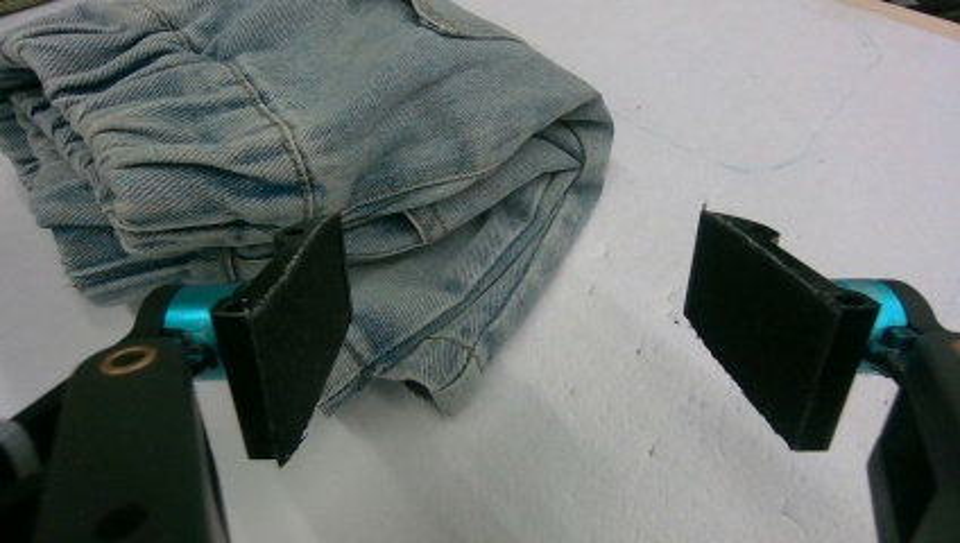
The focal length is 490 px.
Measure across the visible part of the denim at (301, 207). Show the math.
True size: about 18.6 cm
Edge pixels: (32, 207), (592, 207)
Apparent size = 592 - 32 = 560 px
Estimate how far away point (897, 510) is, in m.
0.06
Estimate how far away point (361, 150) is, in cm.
14.0
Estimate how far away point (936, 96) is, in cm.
25.6
